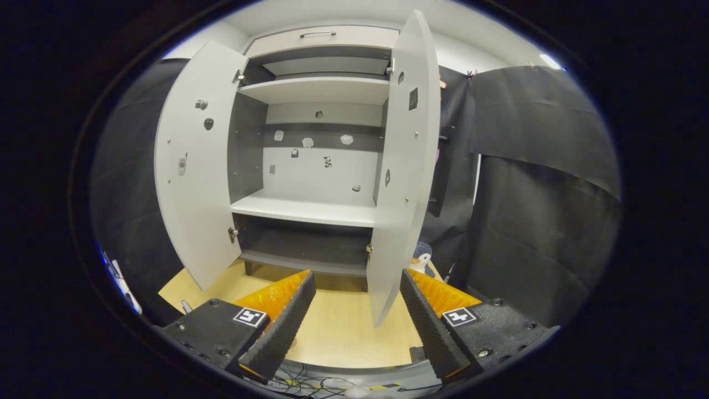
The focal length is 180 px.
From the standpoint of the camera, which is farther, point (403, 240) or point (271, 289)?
point (403, 240)

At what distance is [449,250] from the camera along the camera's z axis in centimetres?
112.3

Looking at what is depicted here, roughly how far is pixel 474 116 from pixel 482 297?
127.7 cm

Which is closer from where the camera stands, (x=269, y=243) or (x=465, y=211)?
(x=269, y=243)

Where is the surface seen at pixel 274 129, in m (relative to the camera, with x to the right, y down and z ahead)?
(-0.349, -0.362, 0.648)

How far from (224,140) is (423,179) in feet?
1.78

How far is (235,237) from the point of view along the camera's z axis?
0.52 meters

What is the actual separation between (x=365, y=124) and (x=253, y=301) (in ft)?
2.42

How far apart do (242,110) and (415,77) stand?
543 mm

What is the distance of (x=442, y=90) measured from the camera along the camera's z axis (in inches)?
29.79

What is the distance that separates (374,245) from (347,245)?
28.8cm

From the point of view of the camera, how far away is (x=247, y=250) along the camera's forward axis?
604mm

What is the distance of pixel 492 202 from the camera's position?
760mm

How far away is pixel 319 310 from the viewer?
0.50 metres

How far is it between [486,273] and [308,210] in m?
1.04

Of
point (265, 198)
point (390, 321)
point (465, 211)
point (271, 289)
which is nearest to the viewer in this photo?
point (271, 289)

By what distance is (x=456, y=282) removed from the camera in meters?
1.00

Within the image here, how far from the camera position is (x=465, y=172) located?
93.4 cm

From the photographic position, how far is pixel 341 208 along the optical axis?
2.020 ft

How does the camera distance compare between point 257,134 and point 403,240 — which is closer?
point 403,240

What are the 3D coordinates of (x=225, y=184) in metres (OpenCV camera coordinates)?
(-0.407, -0.070, 0.446)

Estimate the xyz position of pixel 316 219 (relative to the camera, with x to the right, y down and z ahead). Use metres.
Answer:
(-0.114, 0.050, 0.503)

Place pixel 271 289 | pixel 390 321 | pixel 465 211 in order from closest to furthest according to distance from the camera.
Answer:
pixel 271 289 → pixel 390 321 → pixel 465 211
